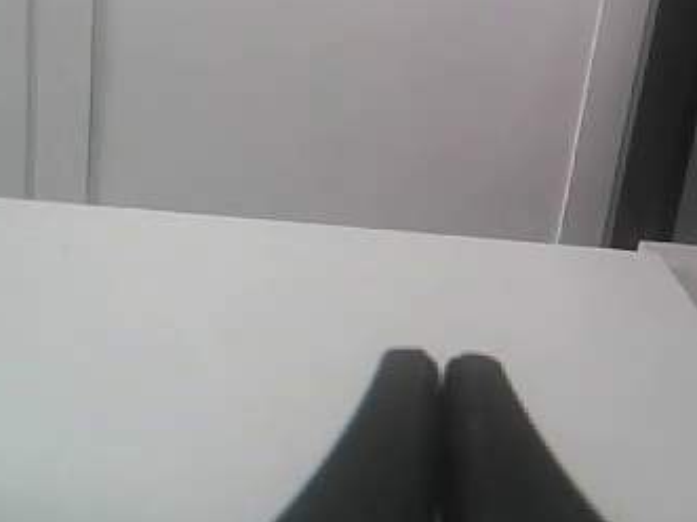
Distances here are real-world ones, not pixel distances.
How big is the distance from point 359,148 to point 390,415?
35.28 inches

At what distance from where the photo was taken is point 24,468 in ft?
1.500

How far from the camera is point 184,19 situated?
3.016ft

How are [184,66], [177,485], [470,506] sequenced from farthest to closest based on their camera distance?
[184,66]
[177,485]
[470,506]

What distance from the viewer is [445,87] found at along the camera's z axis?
963 millimetres

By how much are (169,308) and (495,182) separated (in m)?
0.496

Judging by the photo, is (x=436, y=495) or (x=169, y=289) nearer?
(x=436, y=495)

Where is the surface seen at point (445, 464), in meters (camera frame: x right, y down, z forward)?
(0.009, 0.018, 0.095)

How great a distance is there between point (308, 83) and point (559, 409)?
0.507 meters

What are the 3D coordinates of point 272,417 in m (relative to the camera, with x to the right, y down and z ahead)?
(-0.035, 0.072, 0.502)

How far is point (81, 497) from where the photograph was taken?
0.444m

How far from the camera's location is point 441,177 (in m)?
1.003

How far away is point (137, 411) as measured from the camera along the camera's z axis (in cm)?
49.9

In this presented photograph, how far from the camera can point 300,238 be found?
688mm

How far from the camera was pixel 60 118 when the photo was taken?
0.952 metres

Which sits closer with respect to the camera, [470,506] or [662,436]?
[470,506]

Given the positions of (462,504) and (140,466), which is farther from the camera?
(140,466)

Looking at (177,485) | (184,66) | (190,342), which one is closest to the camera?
(177,485)

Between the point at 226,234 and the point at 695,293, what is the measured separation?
0.309 meters

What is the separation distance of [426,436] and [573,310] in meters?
0.551

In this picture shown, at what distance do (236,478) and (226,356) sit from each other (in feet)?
0.326

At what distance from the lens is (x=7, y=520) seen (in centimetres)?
42.8

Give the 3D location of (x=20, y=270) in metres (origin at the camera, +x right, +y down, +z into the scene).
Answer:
(-0.186, 0.004, 0.617)
